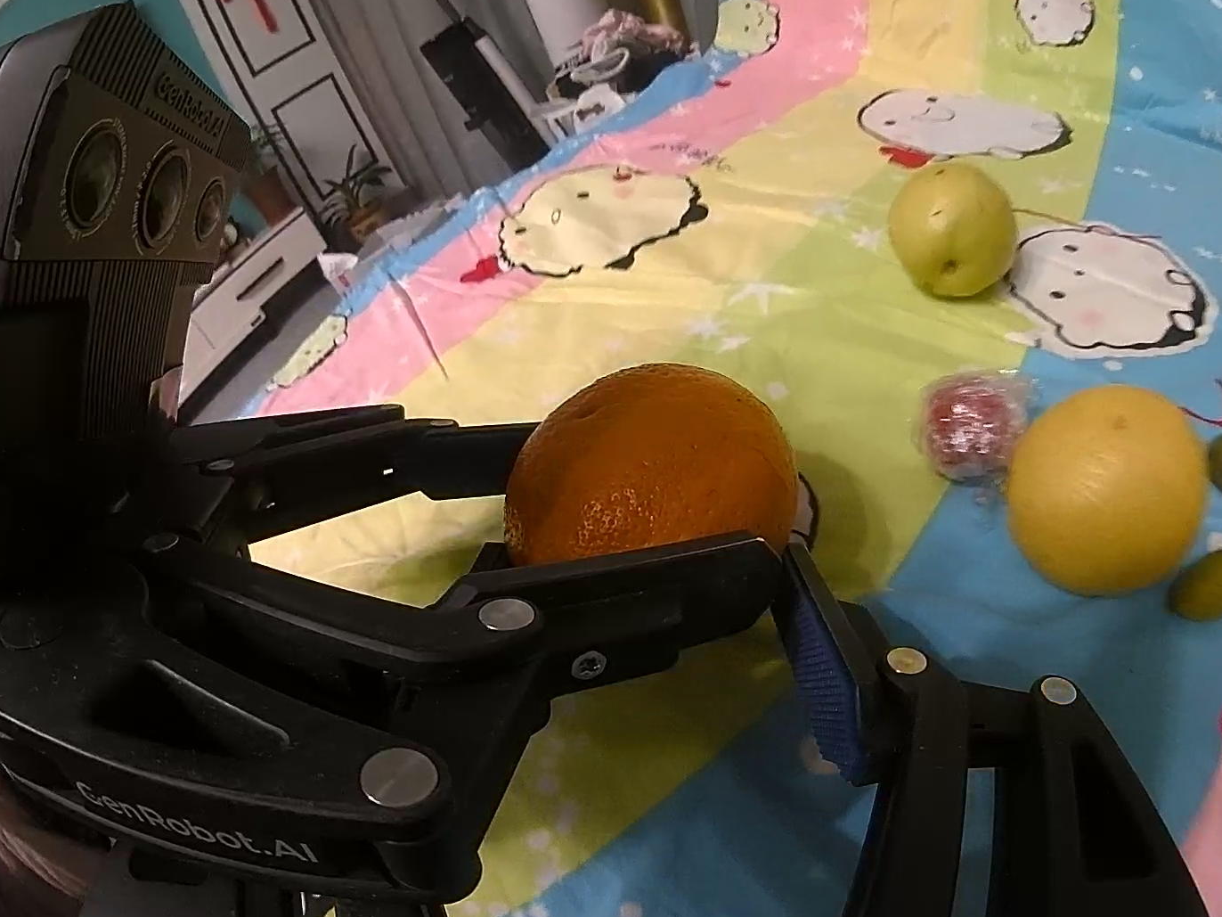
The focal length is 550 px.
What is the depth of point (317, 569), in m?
0.20
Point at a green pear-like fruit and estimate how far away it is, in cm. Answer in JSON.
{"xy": [951, 223], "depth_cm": 17.2}
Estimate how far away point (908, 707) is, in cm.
6.3
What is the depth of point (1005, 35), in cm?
31.5
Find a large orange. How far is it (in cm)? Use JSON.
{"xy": [664, 452], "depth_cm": 9.7}
